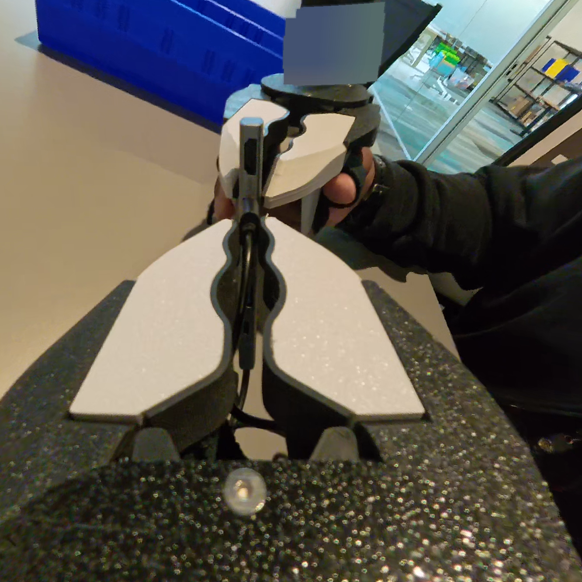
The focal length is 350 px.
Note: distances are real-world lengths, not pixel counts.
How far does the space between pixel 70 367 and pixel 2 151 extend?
0.260 meters

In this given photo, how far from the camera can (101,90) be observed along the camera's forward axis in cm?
33.1

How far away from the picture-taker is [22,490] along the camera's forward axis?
0.171 ft

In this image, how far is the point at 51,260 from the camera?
0.202 meters

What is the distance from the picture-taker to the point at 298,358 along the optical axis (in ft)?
0.254

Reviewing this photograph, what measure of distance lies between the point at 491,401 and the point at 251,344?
0.092 metres

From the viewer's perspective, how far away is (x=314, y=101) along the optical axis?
0.209 metres

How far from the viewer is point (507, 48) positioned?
2725 millimetres

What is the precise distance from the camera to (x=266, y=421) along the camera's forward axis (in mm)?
216

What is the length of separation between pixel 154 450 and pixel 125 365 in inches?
0.78

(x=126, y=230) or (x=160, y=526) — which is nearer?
(x=160, y=526)

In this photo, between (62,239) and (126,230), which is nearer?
(62,239)

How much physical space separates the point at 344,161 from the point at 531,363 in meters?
0.265

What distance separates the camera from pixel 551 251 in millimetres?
366

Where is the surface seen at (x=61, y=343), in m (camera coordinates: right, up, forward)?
(-0.050, -0.011, 0.073)

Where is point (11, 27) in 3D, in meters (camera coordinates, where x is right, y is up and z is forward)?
(-0.304, 0.288, 0.319)

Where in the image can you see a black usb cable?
[247, 288]

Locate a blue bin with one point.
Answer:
(147, 15)

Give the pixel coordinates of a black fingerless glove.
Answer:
[355, 162]
